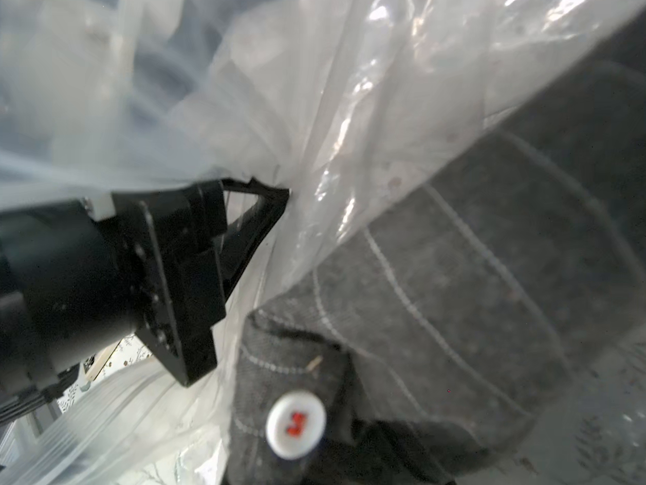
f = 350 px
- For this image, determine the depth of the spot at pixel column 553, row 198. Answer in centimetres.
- The depth is 6.1 centimetres.
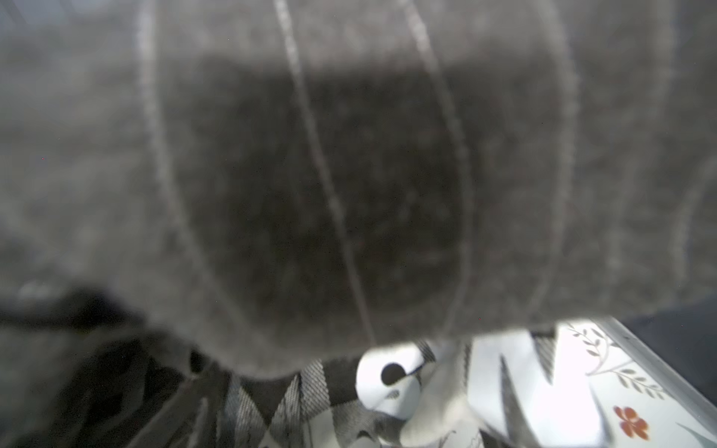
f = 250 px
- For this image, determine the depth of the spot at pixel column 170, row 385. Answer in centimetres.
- The depth is 8.4 centimetres.
